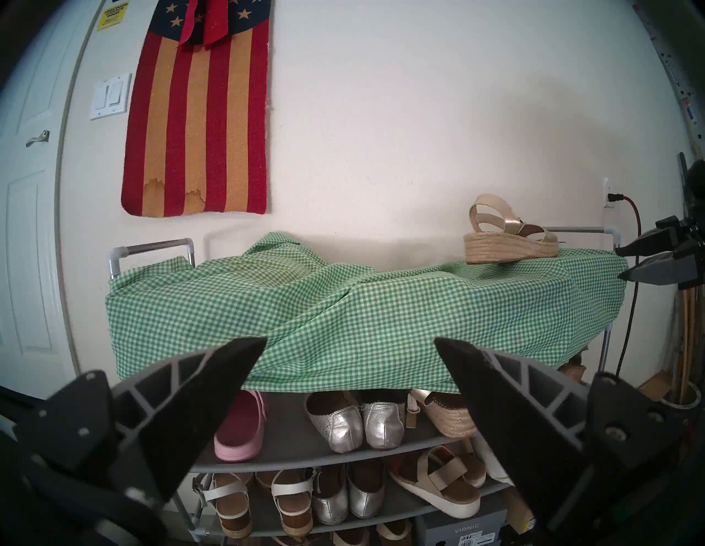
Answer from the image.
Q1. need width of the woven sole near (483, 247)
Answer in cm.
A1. Around 4.8 centimetres across.

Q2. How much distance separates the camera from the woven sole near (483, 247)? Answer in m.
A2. 0.446 metres from the camera.

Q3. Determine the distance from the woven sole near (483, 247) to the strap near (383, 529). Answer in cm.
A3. About 60.7 centimetres apart.

